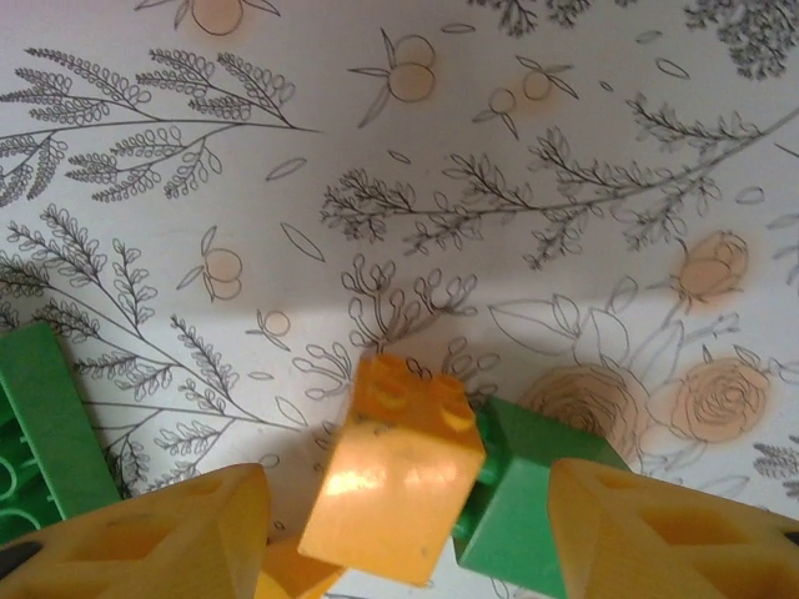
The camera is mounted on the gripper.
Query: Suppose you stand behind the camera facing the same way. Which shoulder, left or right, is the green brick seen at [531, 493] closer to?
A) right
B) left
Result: A)
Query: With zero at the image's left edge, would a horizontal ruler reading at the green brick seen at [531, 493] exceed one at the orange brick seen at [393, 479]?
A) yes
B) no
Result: A)
